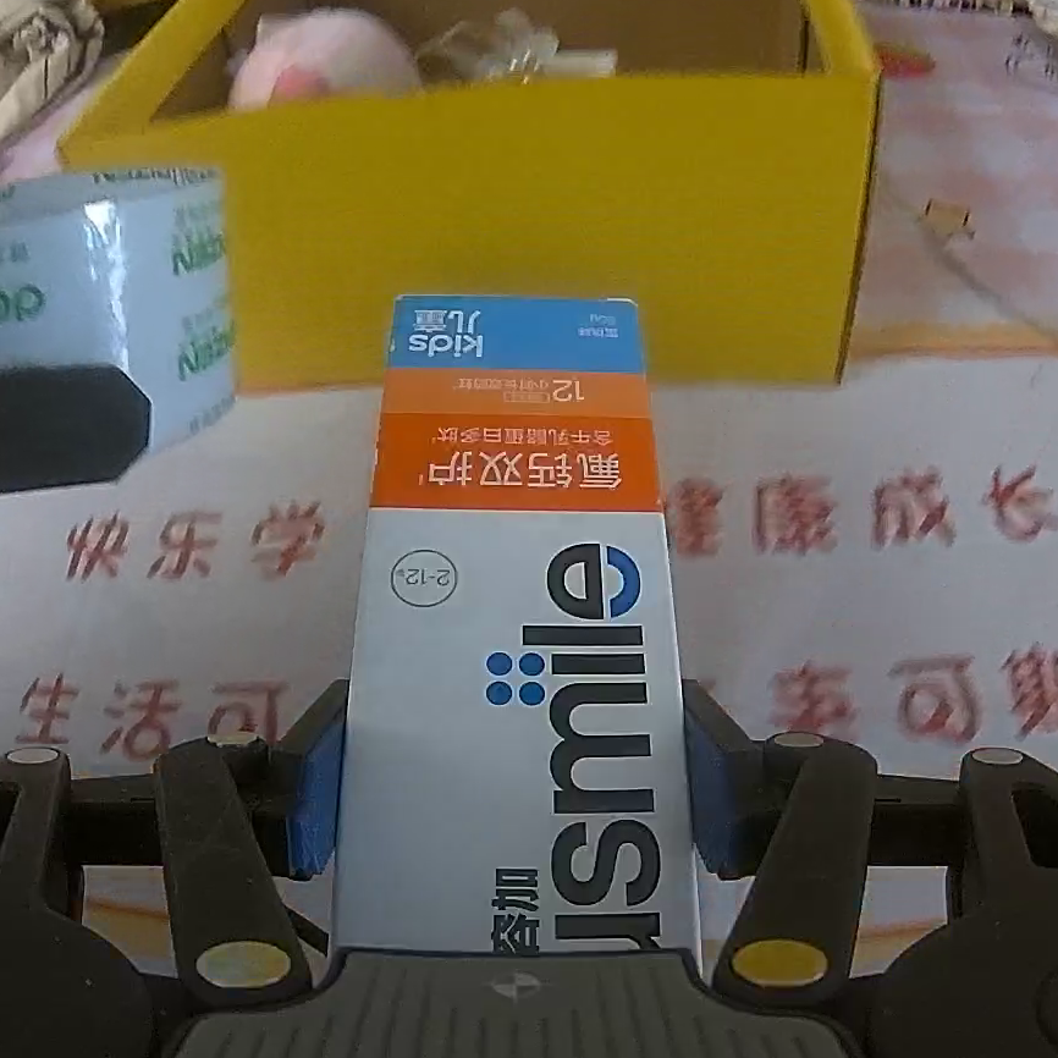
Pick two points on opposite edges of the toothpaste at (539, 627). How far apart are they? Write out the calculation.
True span: about 4.3 cm
Edge pixels: (357, 622), (675, 631)
Span in the image = sqrt((675 - 357)^2 + (631 - 622)^2) = 318 px
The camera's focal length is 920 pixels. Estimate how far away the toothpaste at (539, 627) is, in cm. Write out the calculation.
Distance from the camera = focal length * true span / span in the image = 920 * 4.3 / 318 = 12.4 cm
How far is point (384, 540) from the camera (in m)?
0.13
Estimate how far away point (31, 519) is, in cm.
32.3
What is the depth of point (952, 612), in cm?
24.6
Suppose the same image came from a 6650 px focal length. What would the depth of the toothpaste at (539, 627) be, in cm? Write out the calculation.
Distance from the camera = focal length * true span / span in the image = 6650 * 4.3 / 318 = 89.9 cm
